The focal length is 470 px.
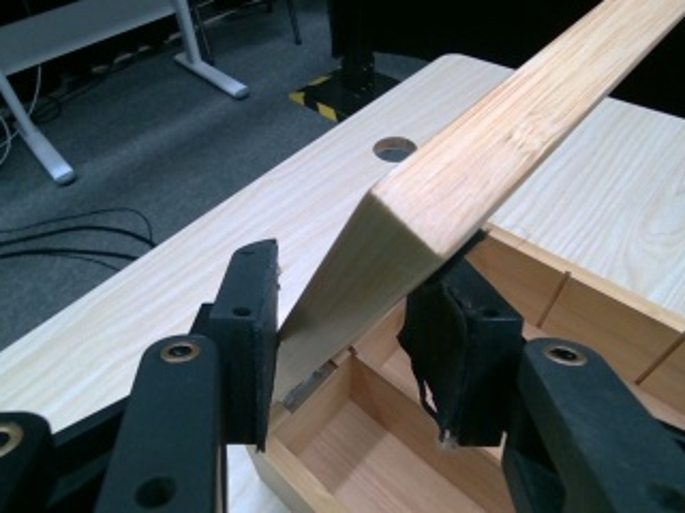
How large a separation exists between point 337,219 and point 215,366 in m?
0.407

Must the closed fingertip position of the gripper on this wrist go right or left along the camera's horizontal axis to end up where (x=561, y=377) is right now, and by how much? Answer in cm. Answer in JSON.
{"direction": "right", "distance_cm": 3.1}

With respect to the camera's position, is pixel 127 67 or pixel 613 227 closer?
pixel 613 227

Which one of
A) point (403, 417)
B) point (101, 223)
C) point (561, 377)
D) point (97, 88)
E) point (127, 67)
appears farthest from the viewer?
point (127, 67)

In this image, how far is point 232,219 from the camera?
47.3 cm

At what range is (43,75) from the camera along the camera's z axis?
1.907 m

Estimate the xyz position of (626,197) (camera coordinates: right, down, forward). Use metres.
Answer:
(0.278, -0.058, 0.481)

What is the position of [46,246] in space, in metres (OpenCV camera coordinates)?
(-0.894, -0.029, 1.325)

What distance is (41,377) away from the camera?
352 mm

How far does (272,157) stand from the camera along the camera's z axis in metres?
1.611

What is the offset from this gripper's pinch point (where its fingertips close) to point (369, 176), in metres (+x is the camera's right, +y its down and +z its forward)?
(0.028, -0.096, 0.400)

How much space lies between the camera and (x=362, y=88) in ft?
5.918

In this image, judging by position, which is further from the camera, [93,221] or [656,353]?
[93,221]

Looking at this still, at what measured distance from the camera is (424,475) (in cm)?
30.1

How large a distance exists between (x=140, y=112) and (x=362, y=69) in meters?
0.915

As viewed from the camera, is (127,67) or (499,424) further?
(127,67)

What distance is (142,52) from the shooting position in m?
2.199

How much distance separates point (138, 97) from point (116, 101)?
0.092 m

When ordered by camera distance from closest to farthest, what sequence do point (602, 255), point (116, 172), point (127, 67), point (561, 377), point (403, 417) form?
point (561, 377) → point (403, 417) → point (602, 255) → point (116, 172) → point (127, 67)

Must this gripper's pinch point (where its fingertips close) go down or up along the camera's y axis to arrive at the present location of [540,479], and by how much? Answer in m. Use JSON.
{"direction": "down", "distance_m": 0.026}

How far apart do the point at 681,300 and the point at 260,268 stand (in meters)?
0.421

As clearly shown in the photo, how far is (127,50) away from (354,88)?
119.2cm

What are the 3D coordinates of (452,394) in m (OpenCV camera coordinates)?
(0.019, 0.024, 0.083)

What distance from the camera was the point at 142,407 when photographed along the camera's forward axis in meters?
0.057

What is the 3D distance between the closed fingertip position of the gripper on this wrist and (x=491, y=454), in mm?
181

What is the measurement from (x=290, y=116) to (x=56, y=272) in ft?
3.281

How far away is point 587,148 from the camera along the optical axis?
53.7cm
